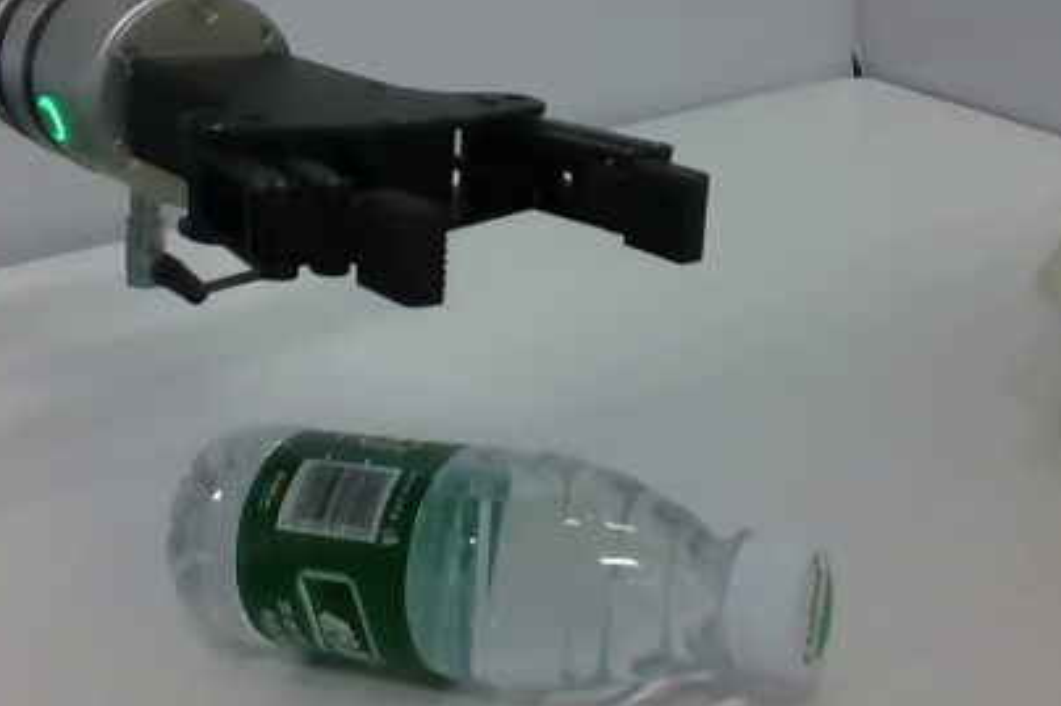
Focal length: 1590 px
Prompt: Determine whether the white cap is wider than 1.3 cm.
Response: yes

Prompt: Determine the physical width of the bottle. In cm, please. Just the number.
Response: 6.0

Prompt: Work out how far the bottle is from the camera's viewpoint. In cm, please. Just the number.
Response: 39.6

